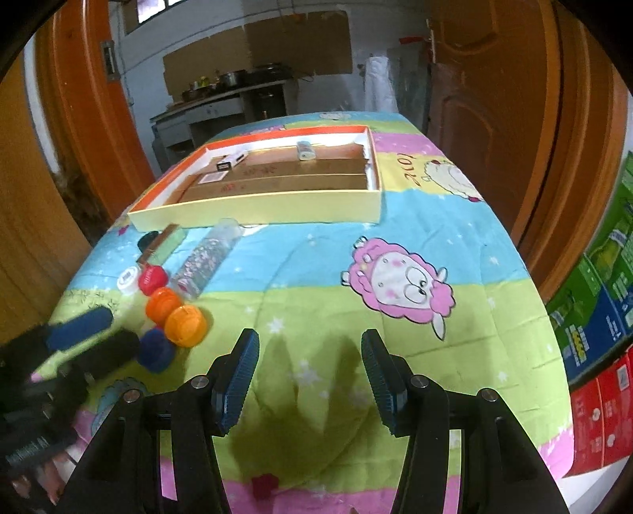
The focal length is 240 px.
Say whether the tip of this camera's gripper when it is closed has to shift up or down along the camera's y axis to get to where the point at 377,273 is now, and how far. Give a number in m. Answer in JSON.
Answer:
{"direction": "up", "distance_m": 0.034}

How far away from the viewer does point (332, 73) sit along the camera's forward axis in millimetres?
1611

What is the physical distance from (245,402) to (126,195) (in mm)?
432

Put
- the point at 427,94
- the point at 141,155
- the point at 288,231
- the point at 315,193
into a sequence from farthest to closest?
the point at 427,94
the point at 141,155
the point at 288,231
the point at 315,193

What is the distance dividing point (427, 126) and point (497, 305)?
4.202ft

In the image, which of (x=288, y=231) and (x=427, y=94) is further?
(x=427, y=94)

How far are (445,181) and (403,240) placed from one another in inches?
5.61

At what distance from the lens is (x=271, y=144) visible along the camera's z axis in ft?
1.242

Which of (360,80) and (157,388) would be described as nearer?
(157,388)

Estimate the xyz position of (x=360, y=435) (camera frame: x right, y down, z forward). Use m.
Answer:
(0.024, 0.083, 0.101)

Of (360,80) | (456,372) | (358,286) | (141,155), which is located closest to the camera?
(456,372)

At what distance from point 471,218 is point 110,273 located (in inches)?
15.74

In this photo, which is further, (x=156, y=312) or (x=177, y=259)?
(x=177, y=259)

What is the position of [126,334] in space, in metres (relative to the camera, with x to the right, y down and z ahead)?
(-0.100, 0.034, 0.100)

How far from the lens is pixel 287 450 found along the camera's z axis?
99 mm

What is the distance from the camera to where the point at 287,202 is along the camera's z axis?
0.206 metres

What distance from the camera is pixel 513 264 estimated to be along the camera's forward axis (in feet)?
0.529

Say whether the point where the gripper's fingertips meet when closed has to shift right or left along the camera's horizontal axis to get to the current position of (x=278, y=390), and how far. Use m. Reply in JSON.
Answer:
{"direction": "left", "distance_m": 0.020}

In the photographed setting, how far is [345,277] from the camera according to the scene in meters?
0.173

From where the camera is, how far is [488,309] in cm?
13.8

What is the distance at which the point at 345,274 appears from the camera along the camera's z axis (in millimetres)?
175

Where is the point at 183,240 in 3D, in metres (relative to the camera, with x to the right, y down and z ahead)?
(-0.137, -0.032, 0.234)

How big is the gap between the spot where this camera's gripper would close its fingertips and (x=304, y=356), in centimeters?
1.6

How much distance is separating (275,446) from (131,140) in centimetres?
51.4

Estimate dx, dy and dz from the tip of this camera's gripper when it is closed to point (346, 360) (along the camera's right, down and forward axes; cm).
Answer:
(1.8, 1.4, 0.2)

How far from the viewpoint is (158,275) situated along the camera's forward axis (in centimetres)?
18.8

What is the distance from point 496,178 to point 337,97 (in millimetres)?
1813
